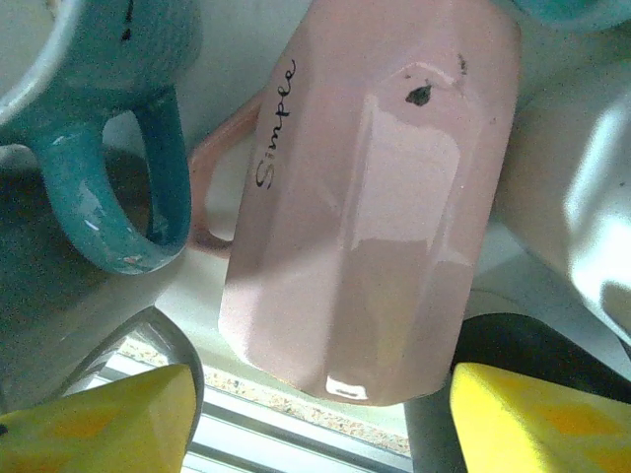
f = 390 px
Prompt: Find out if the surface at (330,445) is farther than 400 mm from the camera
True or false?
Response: False.

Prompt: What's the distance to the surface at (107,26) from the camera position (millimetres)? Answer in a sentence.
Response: The camera is separated from the surface at (107,26) by 69 mm.

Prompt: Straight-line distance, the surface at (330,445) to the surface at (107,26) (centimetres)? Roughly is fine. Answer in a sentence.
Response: The direct distance between the surface at (330,445) and the surface at (107,26) works out to 22 cm.

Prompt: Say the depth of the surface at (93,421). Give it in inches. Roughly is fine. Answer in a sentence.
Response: The z-distance from the camera to the surface at (93,421) is 3 in.

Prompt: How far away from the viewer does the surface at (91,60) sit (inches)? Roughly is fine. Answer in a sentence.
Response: The depth of the surface at (91,60) is 3 in.

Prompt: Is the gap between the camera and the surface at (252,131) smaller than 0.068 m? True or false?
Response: False.

